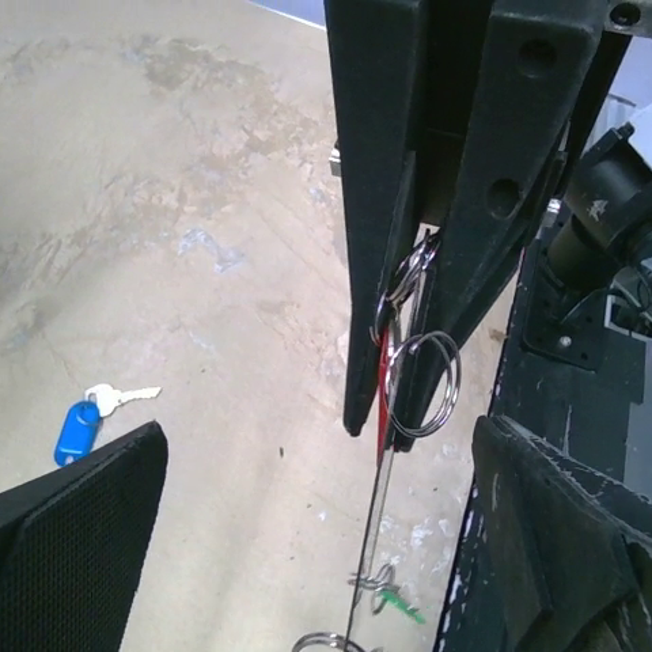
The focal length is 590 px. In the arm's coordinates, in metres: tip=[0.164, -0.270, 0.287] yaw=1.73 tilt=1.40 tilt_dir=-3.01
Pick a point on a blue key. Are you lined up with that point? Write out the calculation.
Blue key: pixel (80, 427)
Where the gripper would land, going straight down: (285, 591)
Gap right in the picture ≈ -0.148 m
Gap up in the picture ≈ 0.100 m
Picture right, in the arm's axes = (cos(yaw), sin(yaw)) = (cos(1.73), sin(1.73)) = (-0.159, 0.987)
Picture up, in the arm's axes = (-sin(yaw), cos(yaw)) = (-0.987, -0.159)
Move = gap right * picture right + gap up * picture up = -0.148 * (-0.159, 0.987) + 0.100 * (-0.987, -0.159) = (-0.075, -0.162) m
New position = tip + move = (0.164, -0.270) + (-0.075, -0.162) = (0.089, -0.432) m
Distance to move = sqrt((-0.075)^2 + (-0.162)^2) = 0.179 m
Lined up (within 0.02 m)? 0.179 >= 0.02, so no
